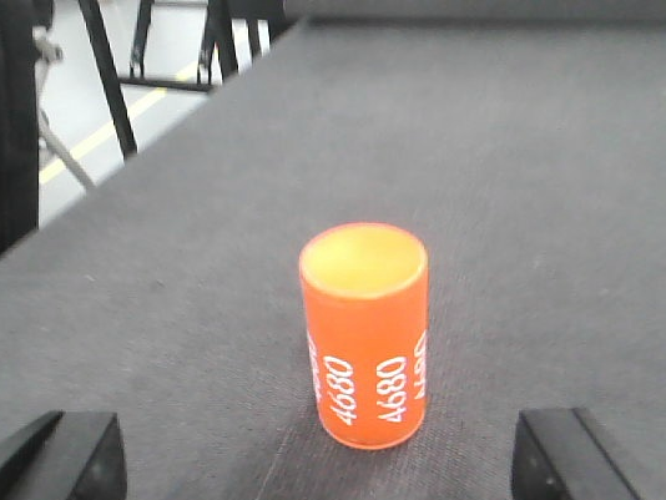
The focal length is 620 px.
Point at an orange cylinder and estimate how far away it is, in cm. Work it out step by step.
Pixel: (364, 271)
Edges: (363, 223), (363, 448)
Apparent size = 448 - 223 = 225 px
Real size ≈ 8.3 cm
Distance = focal length × real size / apparent size = 620 × 8.3 / 225 = 22.9 cm
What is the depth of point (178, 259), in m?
0.339
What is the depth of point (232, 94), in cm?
52.9
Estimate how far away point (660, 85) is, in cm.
47.4
